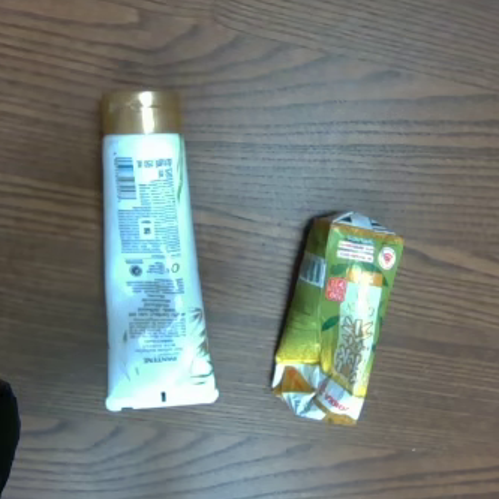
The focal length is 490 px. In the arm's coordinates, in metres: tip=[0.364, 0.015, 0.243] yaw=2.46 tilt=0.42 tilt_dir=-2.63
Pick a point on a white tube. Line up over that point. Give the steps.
White tube: pixel (161, 364)
Spot straight below the gripper: (204, 259)
Gap right in the picture: about -0.029 m
Gap up in the picture: about -0.069 m
Picture right, in the arm's axes = (cos(yaw), sin(yaw)) = (cos(2.46), sin(2.46)) = (-0.777, 0.630)
Picture up, in the arm's axes = (-sin(yaw), cos(yaw)) = (-0.630, -0.777)
Move = gap right * picture right + gap up * picture up = -0.029 * (-0.777, 0.630) + (-0.069) * (-0.630, -0.777) = (0.066, 0.035) m
Target = tip + move = (0.364, 0.015) + (0.066, 0.035) = (0.430, 0.050) m
Distance to move = sqrt(0.066^2 + 0.035^2) = 0.075 m
Lined up before moving (within 0.02 m)? 0.075 >= 0.02, so no
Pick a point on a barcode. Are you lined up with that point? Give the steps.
Barcode: pixel (313, 264)
Spot straight below the gripper: (204, 259)
Gap right in the picture: about 0.072 m
Gap up in the picture: about -0.001 m
Picture right, in the arm's axes = (cos(yaw), sin(yaw)) = (cos(2.46), sin(2.46)) = (-0.777, 0.630)
Picture up, in the arm's axes = (-sin(yaw), cos(yaw)) = (-0.630, -0.777)
Move = gap right * picture right + gap up * picture up = 0.072 * (-0.777, 0.630) + (-0.001) * (-0.630, -0.777) = (-0.055, 0.046) m
Target = tip + move = (0.364, 0.015) + (-0.055, 0.046) = (0.309, 0.061) m
Distance to move = sqrt((-0.055)^2 + 0.046^2) = 0.072 m
Lined up (within 0.02 m)? 0.072 >= 0.02, so no
